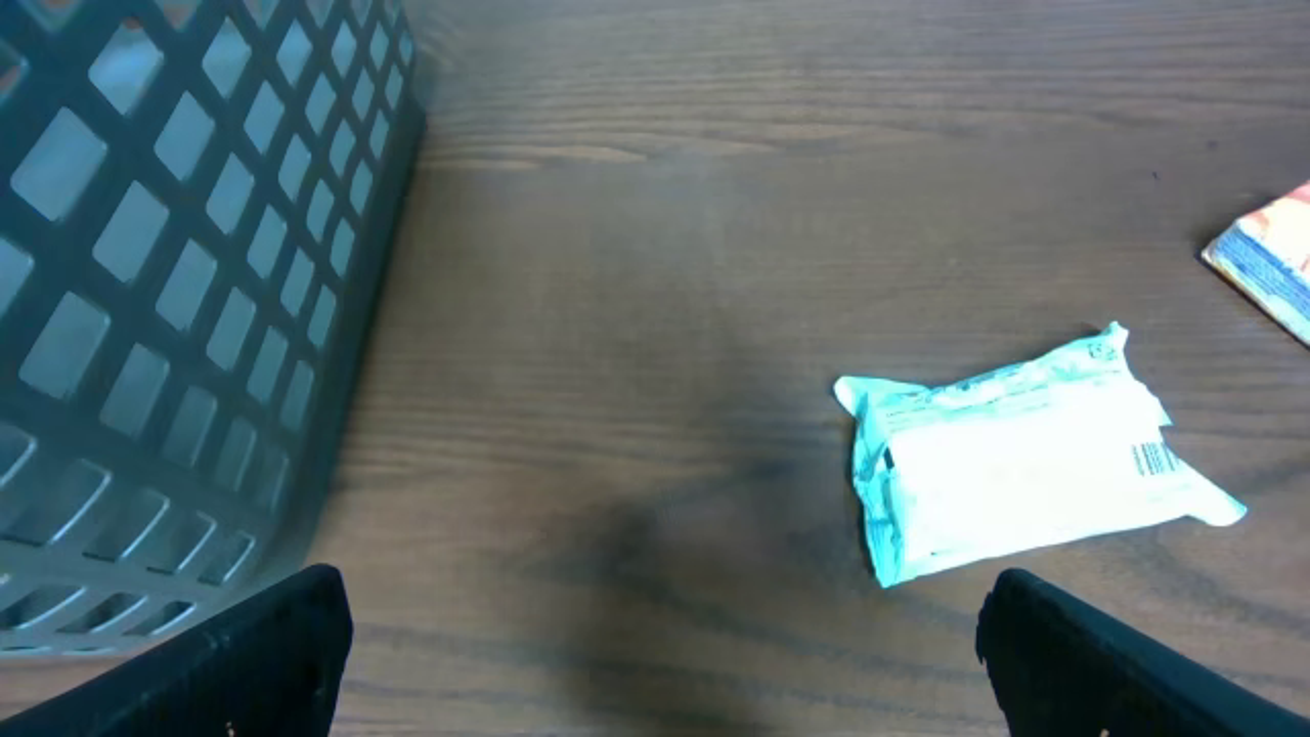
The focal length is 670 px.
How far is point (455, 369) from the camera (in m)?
0.312
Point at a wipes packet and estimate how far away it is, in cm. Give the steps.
Position in the image: (1016, 459)
Endpoints: (1023, 362), (1058, 541)
Size in pixels = √((1058 − 1023)² + (541 − 362)²) = 182 px
Physical size ≈ 6.7 cm
Depth = focal length × physical size ÷ size in pixels = 670 × 6.7 ÷ 182 = 24.7 cm
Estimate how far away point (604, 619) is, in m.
0.249
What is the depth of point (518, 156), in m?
0.378
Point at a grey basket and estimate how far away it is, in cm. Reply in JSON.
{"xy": [211, 121], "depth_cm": 19.9}
